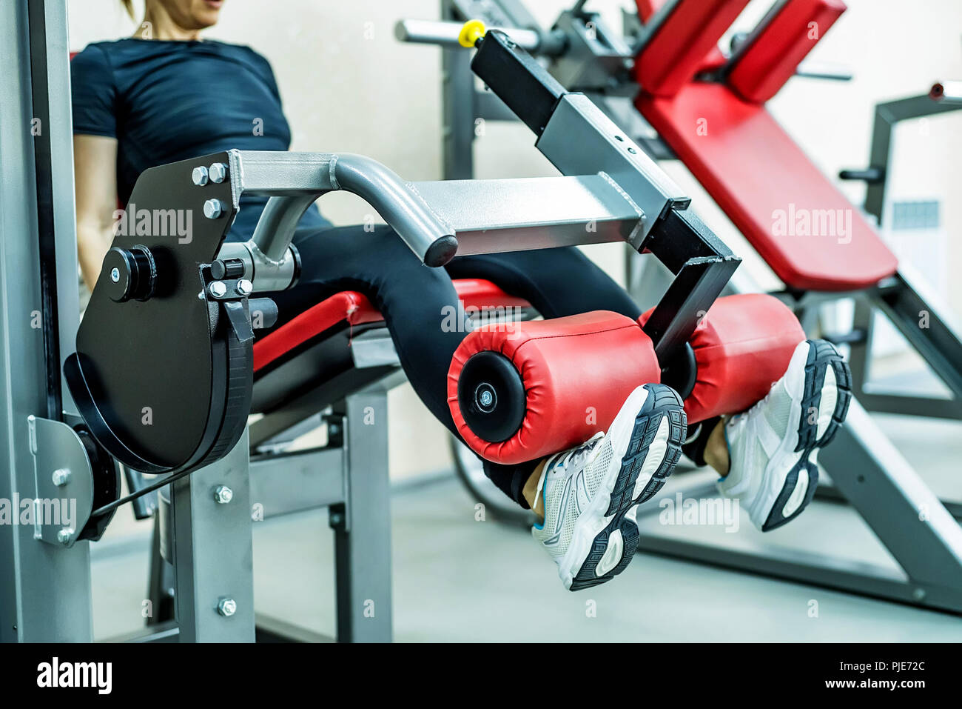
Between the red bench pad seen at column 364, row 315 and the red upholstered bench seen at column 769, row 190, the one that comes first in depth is the red bench pad.
